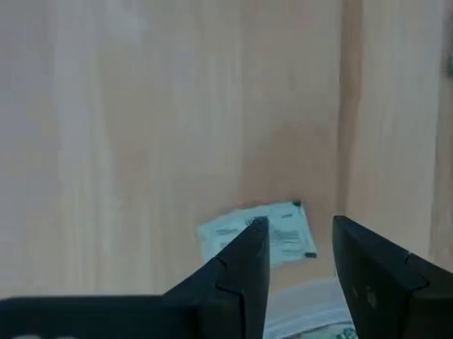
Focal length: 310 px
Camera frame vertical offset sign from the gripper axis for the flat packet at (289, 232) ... down
